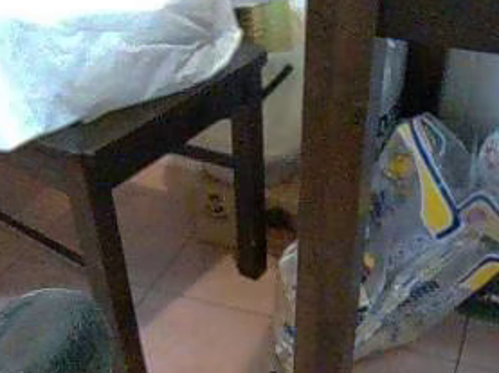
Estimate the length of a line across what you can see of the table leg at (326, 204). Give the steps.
True size ≈ 5.9 cm
Endpoints: (299, 203), (361, 206)
Size in the image = √((361 - 299)² + (206 - 203)²) = 62 px
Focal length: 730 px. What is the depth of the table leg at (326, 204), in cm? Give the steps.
Distance = focal length × true size / size in the image = 730 × 5.9 / 62 = 69.5 cm
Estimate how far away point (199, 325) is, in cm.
113.9
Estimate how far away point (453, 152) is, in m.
1.018
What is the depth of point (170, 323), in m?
1.137
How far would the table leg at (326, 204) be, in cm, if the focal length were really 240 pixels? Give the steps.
Distance = focal length × true size / size in the image = 240 × 5.9 / 62 = 22.8 cm
